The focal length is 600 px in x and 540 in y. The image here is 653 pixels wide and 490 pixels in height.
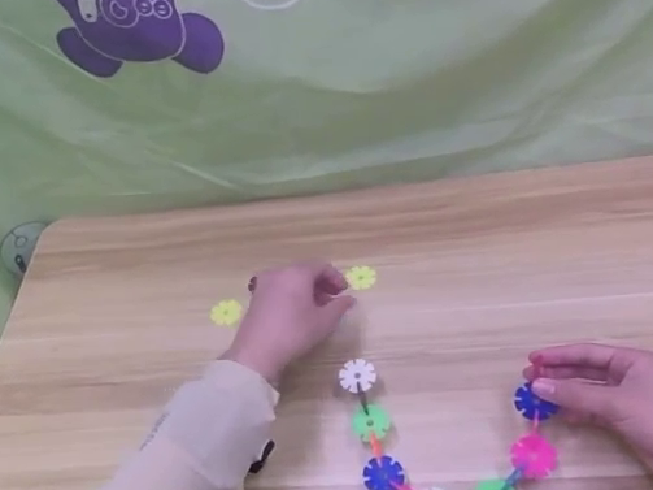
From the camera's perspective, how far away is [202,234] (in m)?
0.703

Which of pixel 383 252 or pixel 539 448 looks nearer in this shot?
pixel 539 448

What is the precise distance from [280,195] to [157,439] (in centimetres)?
37.5

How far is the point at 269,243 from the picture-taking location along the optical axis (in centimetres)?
67.8

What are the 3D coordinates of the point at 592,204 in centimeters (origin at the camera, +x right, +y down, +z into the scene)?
(27.5, -4.6, 62.2)

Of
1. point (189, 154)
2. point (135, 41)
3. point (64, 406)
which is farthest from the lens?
point (189, 154)

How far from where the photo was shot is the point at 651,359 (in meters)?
0.420

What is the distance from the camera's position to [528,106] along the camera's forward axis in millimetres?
607

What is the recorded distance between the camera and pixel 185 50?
518 mm

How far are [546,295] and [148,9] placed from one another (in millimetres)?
440

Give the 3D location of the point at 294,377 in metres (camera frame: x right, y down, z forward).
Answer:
(-0.030, 0.135, 0.553)

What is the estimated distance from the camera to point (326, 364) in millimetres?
555

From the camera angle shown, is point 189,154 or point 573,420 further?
point 189,154

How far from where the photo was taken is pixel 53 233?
0.737 meters

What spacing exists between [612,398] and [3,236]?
26.74 inches

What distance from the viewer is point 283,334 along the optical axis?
456mm

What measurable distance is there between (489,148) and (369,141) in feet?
0.426

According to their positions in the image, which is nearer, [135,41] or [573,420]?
[573,420]

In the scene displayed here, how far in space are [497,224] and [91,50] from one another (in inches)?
16.81

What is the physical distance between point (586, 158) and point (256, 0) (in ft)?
1.284

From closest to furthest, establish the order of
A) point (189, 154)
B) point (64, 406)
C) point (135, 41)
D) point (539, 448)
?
1. point (539, 448)
2. point (135, 41)
3. point (64, 406)
4. point (189, 154)

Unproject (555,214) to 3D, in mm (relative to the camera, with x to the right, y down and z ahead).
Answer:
(238, -35, 625)

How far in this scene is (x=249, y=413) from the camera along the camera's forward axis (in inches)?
16.68
